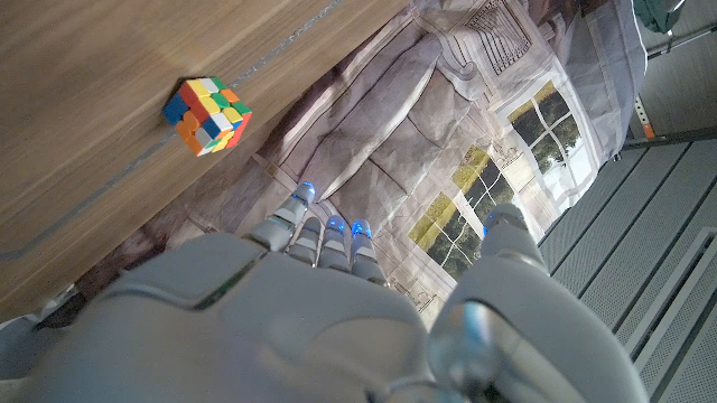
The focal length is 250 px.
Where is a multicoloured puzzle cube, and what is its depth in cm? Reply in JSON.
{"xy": [207, 113], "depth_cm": 26.1}
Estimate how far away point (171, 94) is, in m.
0.27
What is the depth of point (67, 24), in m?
0.15
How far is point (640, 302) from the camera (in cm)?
118.4
